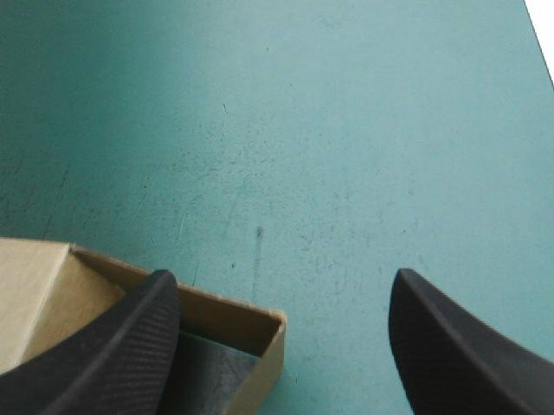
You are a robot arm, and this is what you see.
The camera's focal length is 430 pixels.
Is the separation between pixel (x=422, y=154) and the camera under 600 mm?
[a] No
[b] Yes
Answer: b
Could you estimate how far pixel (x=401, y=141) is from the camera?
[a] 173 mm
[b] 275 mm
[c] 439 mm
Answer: c
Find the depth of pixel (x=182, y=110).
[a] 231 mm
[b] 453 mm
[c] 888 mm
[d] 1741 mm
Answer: b
